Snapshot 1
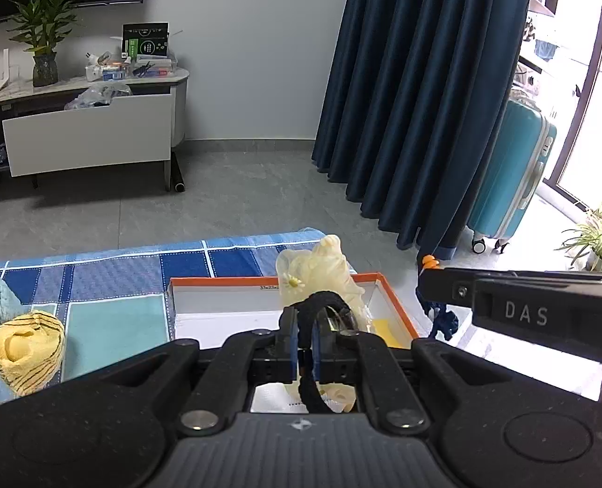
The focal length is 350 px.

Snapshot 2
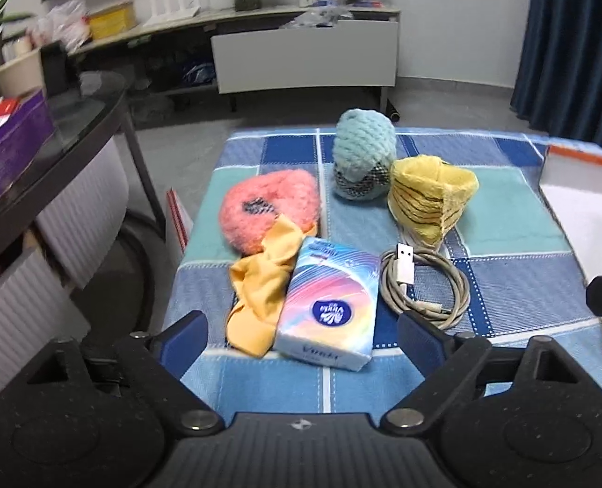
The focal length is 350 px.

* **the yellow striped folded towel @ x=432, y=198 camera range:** 22.7 cm
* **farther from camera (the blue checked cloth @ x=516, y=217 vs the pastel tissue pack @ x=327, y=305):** the blue checked cloth
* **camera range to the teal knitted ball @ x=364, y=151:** 26.8 cm
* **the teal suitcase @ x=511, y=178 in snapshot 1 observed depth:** 115.6 cm
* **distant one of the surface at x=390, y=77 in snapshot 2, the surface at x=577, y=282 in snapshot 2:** the surface at x=390, y=77 in snapshot 2
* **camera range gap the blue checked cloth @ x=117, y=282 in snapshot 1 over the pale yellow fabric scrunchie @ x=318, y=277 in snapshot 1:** 20.2 cm
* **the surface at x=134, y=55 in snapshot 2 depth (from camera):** 112.5 cm
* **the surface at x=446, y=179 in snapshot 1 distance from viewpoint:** 103.3 cm
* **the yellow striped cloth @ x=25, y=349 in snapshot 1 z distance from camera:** 21.5 cm
